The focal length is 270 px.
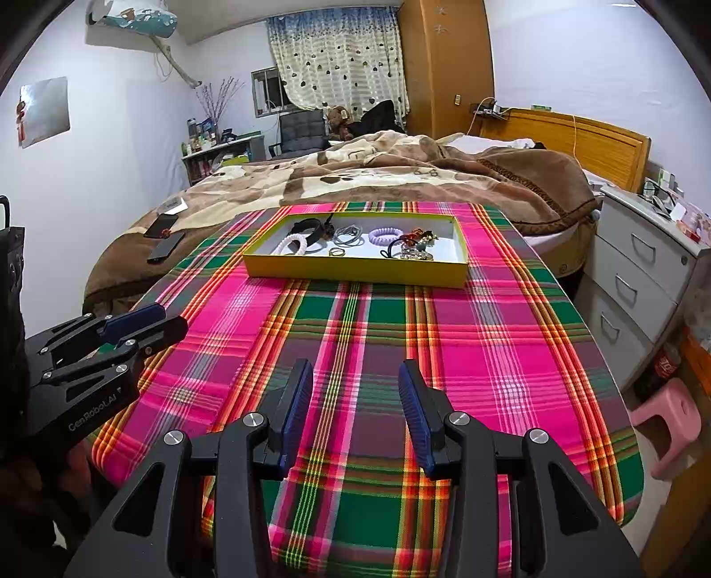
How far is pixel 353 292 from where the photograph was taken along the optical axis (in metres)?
0.31

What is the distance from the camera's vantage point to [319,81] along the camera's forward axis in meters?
2.06

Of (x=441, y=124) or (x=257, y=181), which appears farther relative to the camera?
(x=441, y=124)

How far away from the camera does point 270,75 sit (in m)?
2.01

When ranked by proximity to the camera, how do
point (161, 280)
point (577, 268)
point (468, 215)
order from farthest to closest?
point (577, 268), point (468, 215), point (161, 280)

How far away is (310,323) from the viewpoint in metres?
0.27

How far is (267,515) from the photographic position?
12.5 centimetres

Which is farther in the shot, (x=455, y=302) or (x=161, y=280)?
(x=161, y=280)

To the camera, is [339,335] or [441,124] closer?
[339,335]

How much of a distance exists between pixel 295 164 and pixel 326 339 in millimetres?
1304

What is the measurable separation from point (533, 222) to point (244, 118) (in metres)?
2.81

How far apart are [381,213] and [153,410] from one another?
40.4 cm

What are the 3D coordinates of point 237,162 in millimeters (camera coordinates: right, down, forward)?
(-1044, -1218, 2088)

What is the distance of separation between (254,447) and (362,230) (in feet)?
1.31

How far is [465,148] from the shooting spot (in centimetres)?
138.2

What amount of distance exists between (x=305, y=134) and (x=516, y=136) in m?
1.88

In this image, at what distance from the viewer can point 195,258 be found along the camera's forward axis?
0.42 m

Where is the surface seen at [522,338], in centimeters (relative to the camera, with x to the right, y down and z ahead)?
(16.4, 3.9, 22.7)

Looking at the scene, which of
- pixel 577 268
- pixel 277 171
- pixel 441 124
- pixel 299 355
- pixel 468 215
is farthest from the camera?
pixel 441 124

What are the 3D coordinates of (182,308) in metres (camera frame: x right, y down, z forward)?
(-0.224, 0.014, 0.310)

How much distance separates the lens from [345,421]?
183 millimetres

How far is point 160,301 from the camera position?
32.8 cm

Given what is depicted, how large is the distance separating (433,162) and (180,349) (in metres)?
1.31
